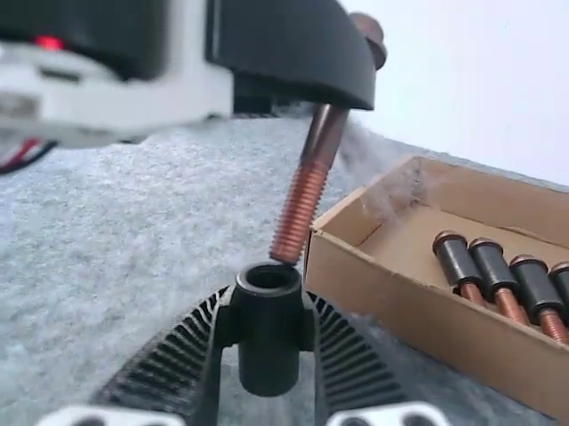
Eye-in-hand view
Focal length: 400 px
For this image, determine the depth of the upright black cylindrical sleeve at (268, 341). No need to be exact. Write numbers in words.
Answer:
Four inches
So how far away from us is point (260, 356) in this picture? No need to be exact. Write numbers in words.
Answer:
Four inches
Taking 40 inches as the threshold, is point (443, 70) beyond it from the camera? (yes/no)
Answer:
No
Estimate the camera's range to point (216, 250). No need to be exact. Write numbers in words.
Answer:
Ten inches
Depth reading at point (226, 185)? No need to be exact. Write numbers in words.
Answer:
Thirteen inches
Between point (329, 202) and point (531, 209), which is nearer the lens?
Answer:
Point (531, 209)
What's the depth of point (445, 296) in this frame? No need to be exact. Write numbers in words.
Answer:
Seven inches
